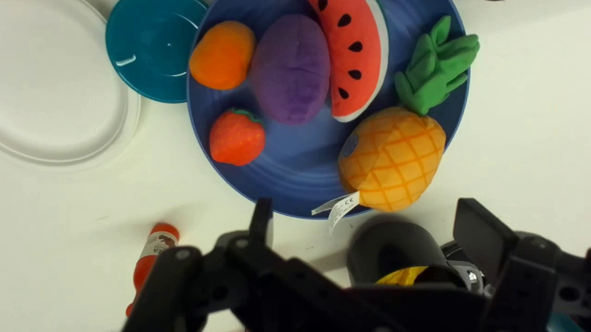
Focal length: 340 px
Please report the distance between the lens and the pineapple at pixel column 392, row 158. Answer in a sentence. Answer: The pineapple at pixel column 392, row 158 appears at a camera distance of 0.281m.
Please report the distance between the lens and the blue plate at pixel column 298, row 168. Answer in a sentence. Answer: The blue plate at pixel column 298, row 168 appears at a camera distance of 0.364m.
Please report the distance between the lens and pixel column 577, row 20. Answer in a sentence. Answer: Pixel column 577, row 20 appears at a camera distance of 0.321m.
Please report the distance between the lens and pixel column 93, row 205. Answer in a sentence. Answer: Pixel column 93, row 205 appears at a camera distance of 0.372m.
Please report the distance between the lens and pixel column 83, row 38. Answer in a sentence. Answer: Pixel column 83, row 38 appears at a camera distance of 0.299m.
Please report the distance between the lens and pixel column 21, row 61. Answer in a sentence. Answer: Pixel column 21, row 61 appears at a camera distance of 0.304m.
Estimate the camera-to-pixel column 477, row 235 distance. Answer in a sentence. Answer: The distance between the lens and pixel column 477, row 235 is 0.139m.
